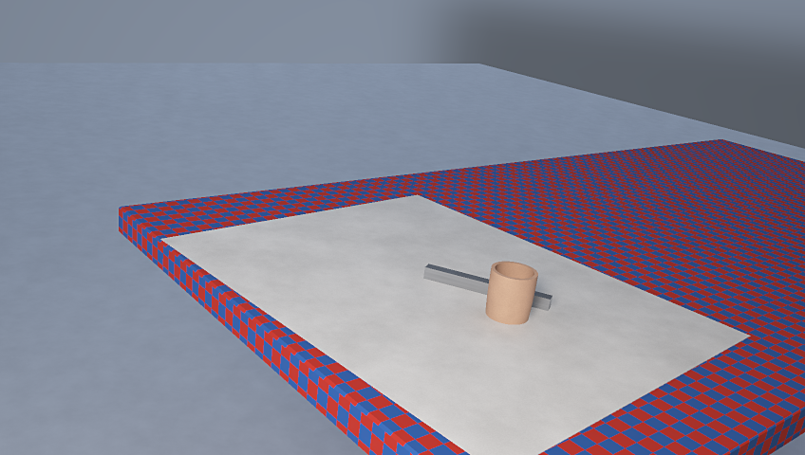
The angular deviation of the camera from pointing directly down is 70°.
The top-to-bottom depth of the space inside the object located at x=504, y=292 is 3.2 cm.
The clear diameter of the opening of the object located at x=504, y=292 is 3.2 cm.
